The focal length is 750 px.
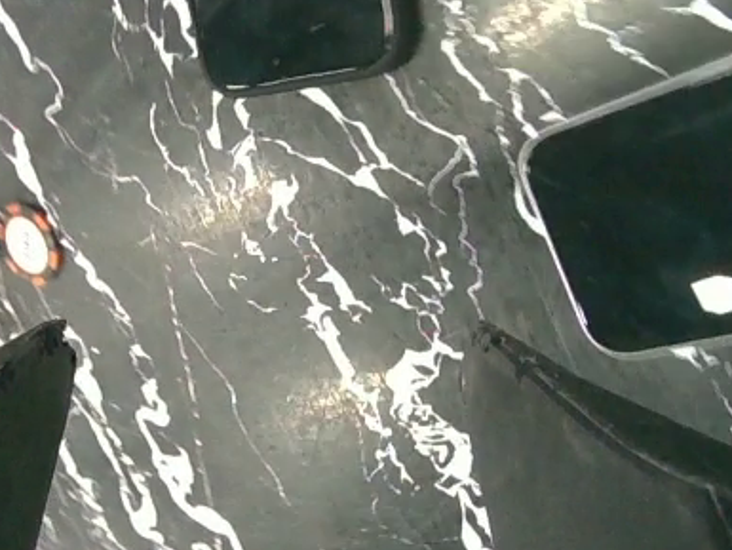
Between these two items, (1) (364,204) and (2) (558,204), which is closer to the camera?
(2) (558,204)

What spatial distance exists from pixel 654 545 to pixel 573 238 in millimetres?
151

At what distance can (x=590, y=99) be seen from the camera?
0.702 feet

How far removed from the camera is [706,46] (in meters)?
0.198

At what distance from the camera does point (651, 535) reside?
0.261ft

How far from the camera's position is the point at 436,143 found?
23.7 centimetres

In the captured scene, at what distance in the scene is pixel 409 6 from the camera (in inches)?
8.74

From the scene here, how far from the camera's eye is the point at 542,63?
21.6cm

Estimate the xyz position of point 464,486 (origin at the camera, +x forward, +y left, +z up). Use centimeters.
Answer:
(27.7, -3.5, -7.5)

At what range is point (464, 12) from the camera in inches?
8.63

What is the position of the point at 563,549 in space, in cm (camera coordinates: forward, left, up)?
(10.1, -2.5, -3.5)

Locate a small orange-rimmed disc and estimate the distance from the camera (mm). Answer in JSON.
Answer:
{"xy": [25, 240], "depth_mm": 333}

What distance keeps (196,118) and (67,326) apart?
0.136 m

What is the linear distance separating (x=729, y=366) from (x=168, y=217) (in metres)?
0.201

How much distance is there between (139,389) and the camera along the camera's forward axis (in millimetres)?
337

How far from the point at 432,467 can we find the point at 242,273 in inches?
3.98

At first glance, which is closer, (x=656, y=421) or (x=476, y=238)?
(x=656, y=421)

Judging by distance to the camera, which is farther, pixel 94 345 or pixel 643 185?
pixel 94 345
